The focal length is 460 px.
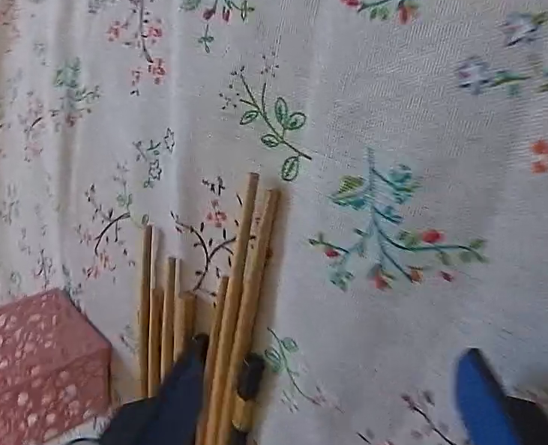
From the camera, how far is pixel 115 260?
0.810ft

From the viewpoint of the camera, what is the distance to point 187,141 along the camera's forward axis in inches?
7.48

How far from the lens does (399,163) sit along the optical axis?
0.13 m

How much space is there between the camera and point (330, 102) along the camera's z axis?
0.14 metres

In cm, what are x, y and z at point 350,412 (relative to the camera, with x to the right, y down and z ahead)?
(2.8, 7.2, 16.3)

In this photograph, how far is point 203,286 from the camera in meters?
0.20

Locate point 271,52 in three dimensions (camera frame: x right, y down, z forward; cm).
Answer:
(-0.2, -5.9, 15.5)

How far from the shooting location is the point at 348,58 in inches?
5.37

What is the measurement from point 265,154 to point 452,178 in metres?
0.07

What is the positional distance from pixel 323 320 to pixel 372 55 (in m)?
0.09

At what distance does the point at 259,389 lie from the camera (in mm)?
193

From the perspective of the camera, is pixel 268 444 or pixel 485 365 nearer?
pixel 485 365

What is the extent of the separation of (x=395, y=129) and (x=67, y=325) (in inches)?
9.63

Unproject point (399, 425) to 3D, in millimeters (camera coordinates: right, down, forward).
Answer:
(44, 73, 150)

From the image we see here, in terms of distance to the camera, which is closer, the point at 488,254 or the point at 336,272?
the point at 488,254

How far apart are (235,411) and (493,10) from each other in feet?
0.62

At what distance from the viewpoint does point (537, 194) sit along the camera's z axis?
0.354ft

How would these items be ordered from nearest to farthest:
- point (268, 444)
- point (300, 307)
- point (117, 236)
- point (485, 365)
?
point (485, 365), point (300, 307), point (268, 444), point (117, 236)

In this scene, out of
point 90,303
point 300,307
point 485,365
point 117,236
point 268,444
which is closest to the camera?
point 485,365

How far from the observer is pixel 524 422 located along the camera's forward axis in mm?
78

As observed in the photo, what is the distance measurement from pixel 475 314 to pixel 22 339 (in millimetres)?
258

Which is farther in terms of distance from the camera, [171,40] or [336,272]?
[171,40]
